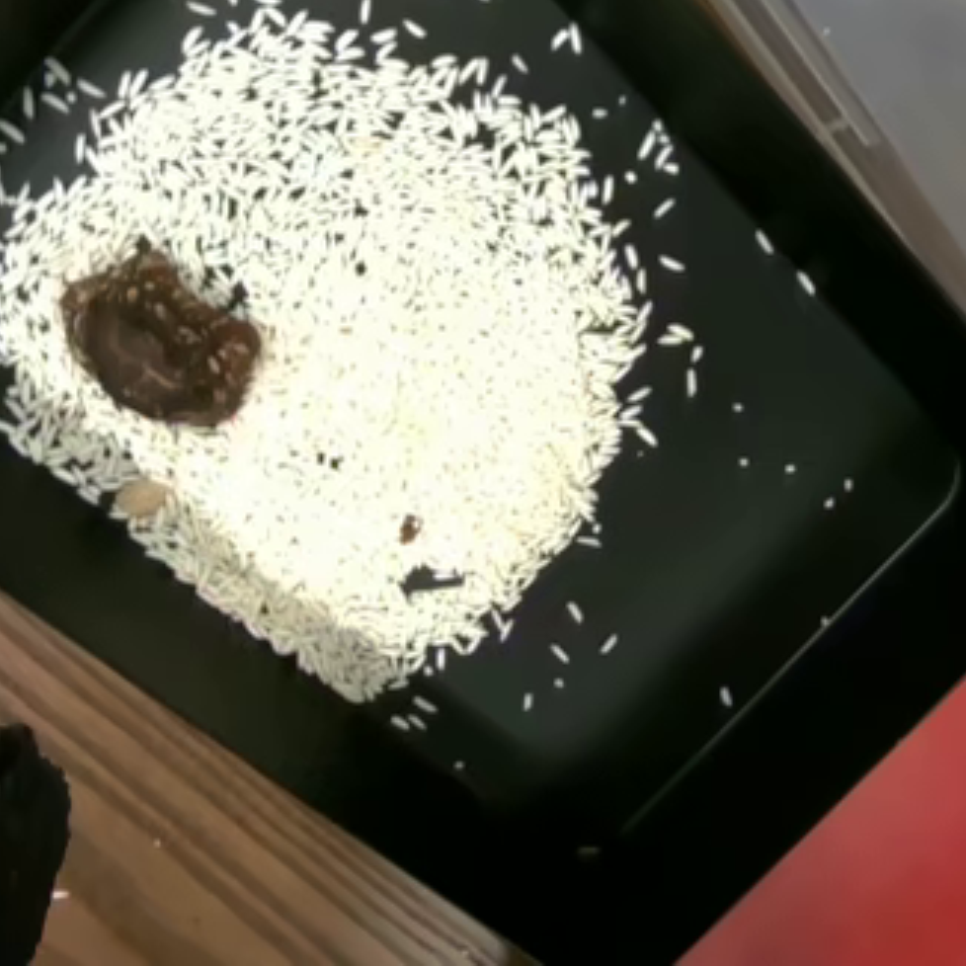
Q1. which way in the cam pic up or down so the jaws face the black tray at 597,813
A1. Down.

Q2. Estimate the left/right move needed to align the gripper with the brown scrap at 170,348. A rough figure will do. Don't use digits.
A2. Eight centimetres to the left.

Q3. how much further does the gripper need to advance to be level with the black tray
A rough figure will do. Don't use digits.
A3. Thirteen centimetres.

